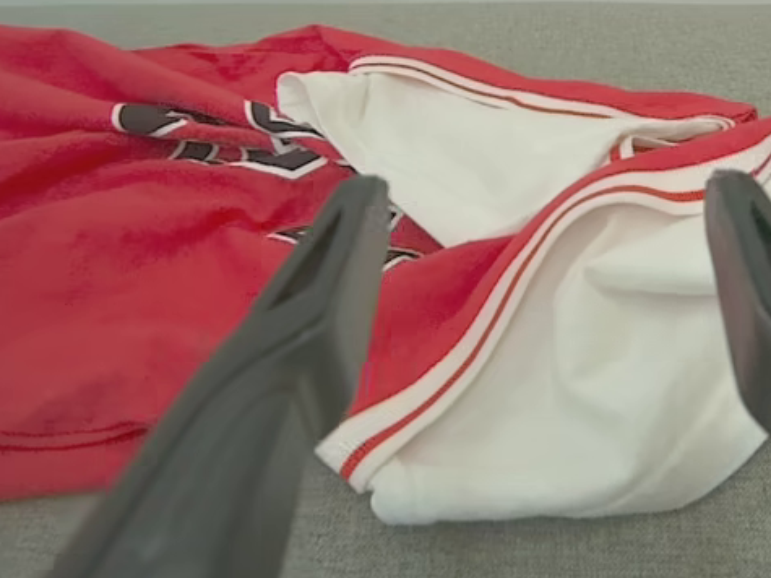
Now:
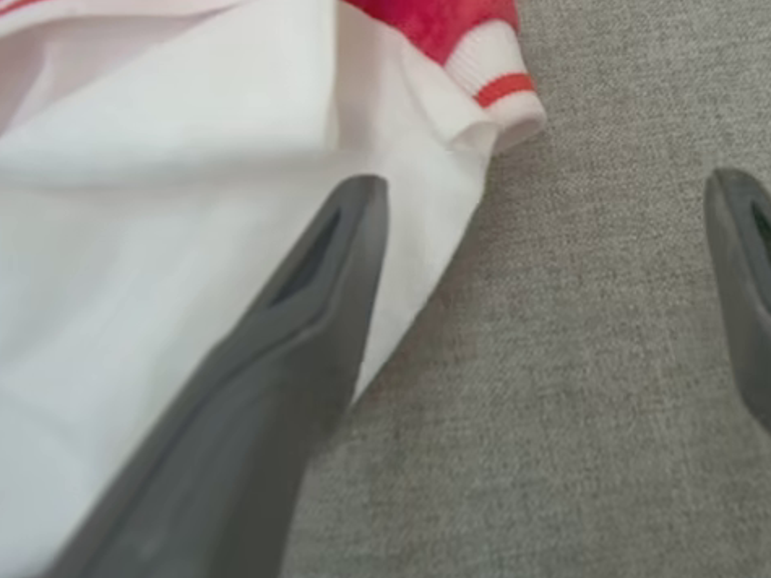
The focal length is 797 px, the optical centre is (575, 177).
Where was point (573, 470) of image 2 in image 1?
out of view
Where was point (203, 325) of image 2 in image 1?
[676, 384]
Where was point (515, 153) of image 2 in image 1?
out of view
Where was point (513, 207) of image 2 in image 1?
out of view
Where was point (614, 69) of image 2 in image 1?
out of view
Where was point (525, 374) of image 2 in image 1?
out of view
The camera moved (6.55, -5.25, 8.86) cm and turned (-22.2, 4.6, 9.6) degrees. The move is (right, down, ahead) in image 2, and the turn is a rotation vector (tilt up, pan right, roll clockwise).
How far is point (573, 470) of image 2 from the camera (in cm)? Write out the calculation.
In image 1: out of view, so can't triangulate
Estimated depth ≈ 12.8 cm
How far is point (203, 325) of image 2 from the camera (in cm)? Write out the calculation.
In image 1: (676, 384)
Lens distortion: small
Corrected for the turn = (676, 384) rotated by (22.2, -4.6, -9.6) degrees = (616, 57)
Shift in x = 616 − 203 = 413 px
Pixels from centre = 616 − 575 = 41 px
Depth = (focal length × move right − pixels from centre × move ahead) ÷ shift = (797 × 6.55 − 41 × 8.86) ÷ 413 = (5220.35 − 363.26) ÷ 413 = 4857.09 ÷ 413 = 11.8 cm
